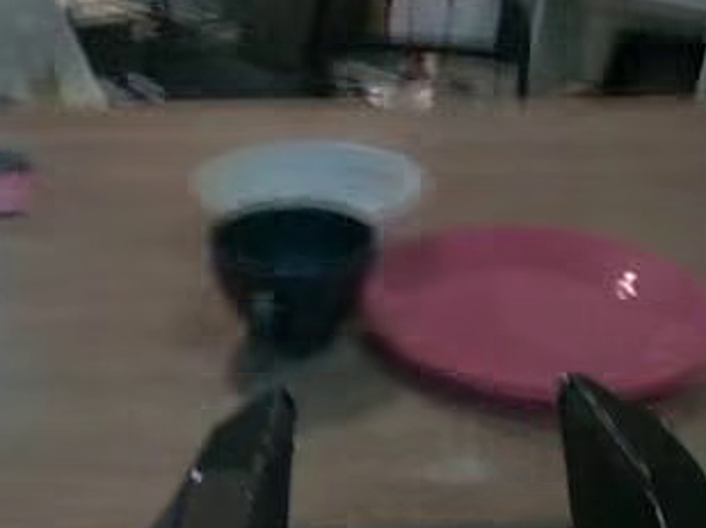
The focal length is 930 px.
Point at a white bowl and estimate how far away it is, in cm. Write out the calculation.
Position in the image: (371, 184)
Opposite edges: (195, 175), (421, 185)
Size in the image = √((421 − 195)² + (185 − 175)²) = 226 px
Real size ≈ 14.6 cm
Distance from the camera = focal length × real size / size in the image = 930 × 14.6 / 226 = 60.1 cm
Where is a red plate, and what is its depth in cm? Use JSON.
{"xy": [496, 312], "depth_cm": 53.5}
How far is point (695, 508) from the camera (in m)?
0.080
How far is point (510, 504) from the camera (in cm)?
39.1
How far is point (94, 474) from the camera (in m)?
0.411
